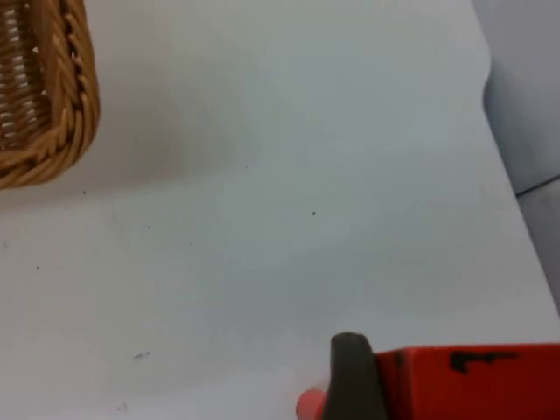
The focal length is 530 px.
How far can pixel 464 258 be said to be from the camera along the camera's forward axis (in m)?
0.473

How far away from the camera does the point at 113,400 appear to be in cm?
38.7

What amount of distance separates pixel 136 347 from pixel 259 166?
0.575 ft

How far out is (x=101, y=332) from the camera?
396mm

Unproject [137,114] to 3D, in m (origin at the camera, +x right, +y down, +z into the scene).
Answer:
(-0.116, -0.091, 0.438)

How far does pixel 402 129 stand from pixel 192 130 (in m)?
0.191

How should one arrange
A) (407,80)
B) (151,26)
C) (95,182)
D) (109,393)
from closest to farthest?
(109,393), (95,182), (151,26), (407,80)

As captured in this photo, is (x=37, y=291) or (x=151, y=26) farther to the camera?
(x=151, y=26)

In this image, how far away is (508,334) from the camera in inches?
18.32

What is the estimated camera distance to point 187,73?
1.495ft

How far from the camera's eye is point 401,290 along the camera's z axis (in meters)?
0.453

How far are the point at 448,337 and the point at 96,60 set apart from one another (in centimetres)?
37.2

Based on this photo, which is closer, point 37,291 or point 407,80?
point 37,291

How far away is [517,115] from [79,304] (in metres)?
0.427

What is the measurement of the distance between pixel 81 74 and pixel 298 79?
22.2 centimetres

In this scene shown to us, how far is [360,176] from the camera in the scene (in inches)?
18.49

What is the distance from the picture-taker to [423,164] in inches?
19.12

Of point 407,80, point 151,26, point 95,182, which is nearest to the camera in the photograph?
point 95,182

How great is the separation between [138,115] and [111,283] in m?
0.138

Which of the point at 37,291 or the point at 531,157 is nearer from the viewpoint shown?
the point at 37,291

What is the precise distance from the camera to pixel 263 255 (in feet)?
1.427

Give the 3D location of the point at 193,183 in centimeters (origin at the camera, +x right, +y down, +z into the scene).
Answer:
(-7.0, -3.4, 43.6)

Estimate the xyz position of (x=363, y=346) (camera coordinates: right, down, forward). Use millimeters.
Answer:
(17, 25, 107)
